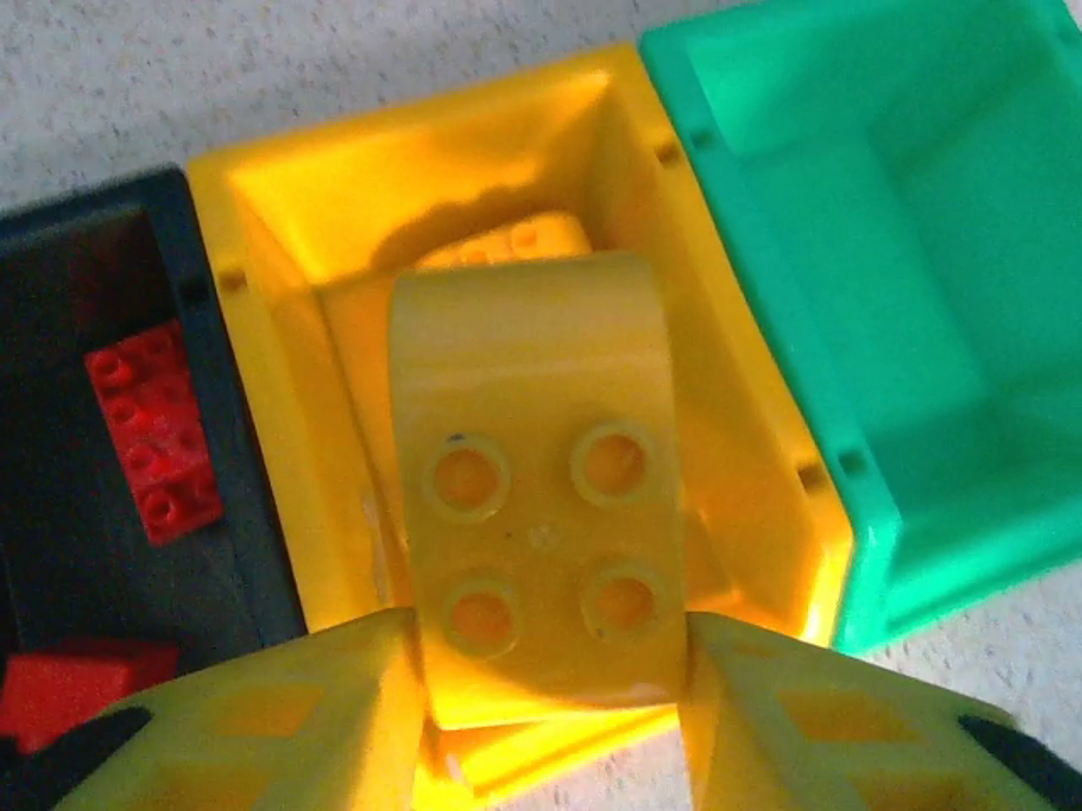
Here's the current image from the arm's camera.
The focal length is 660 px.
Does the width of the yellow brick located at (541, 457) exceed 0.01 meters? yes
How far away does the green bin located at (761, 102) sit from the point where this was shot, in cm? It's 21.1 centimeters away.
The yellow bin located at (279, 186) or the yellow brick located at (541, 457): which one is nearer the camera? The yellow brick is the nearer one.
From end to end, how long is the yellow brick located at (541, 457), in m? Approximately 0.057 meters.
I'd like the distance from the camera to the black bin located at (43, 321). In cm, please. Its depth is about 18.9 centimeters.
